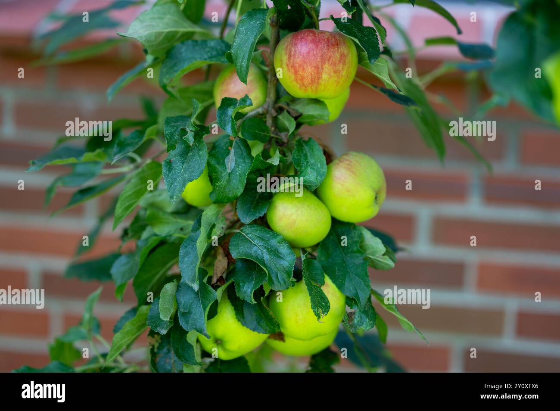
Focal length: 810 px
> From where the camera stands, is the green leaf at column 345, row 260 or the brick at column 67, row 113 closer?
green leaf
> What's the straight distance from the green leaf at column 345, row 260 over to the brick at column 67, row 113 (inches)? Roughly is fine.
31
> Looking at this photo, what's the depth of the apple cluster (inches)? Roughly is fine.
29
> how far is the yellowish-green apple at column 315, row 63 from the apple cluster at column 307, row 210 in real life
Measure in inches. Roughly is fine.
5
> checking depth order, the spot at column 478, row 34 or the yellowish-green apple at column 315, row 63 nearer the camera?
yellowish-green apple at column 315, row 63
